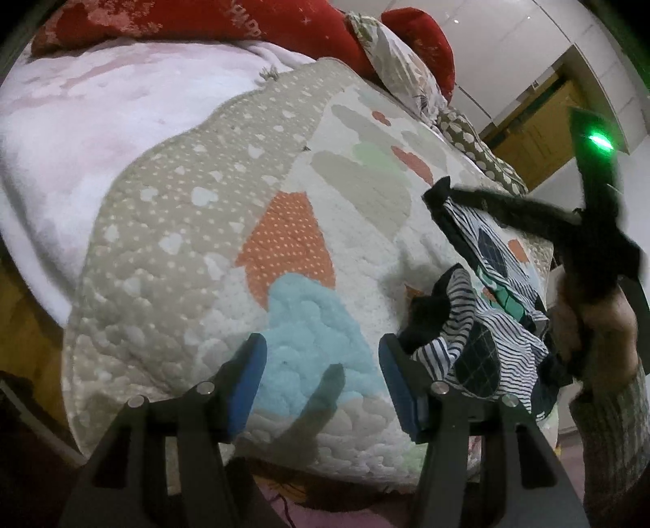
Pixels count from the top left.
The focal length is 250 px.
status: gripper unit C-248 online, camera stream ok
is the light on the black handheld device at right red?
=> no, it's green
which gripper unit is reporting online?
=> The unit reporting online is C-248.
Is the surface at (364, 308) nearer the camera than the surface at (269, 362), or is it the reverse?
=> the surface at (269, 362)
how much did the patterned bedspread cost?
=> can't tell from a photo
Let me know the depth of the quilt at pixel (195, 227). Report lengths in cm. A rough figure will do.
=> approximately 12 cm
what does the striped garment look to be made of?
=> knit or woven fabric
